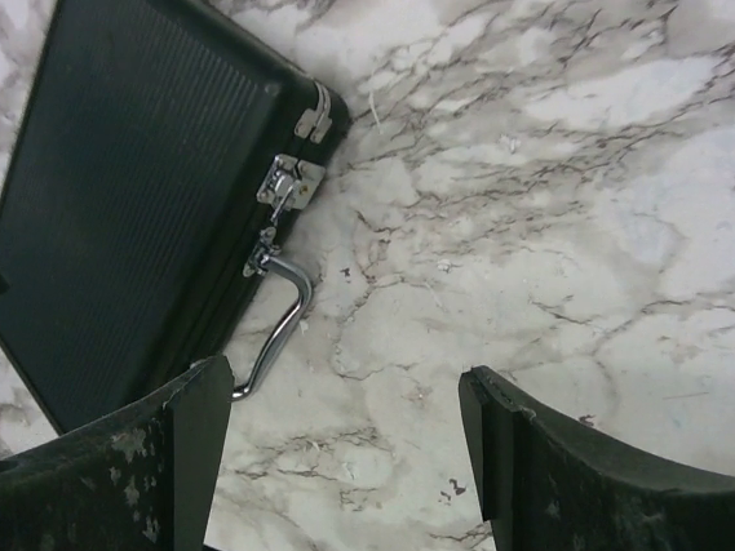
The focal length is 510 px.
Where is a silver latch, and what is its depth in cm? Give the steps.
Location: (292, 181)
Edge pixels: (271, 221), (303, 160)
Apparent span = √((303 − 271)² + (221 − 160)²) = 69 px
Real span ≈ 3.9 cm
Distance = focal length × real span / apparent span = 510 × 3.9 / 69 = 28.8 cm
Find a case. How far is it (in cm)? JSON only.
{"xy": [175, 147], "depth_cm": 27.5}
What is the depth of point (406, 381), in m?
0.289
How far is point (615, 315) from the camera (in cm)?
23.2
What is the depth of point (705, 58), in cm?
20.7
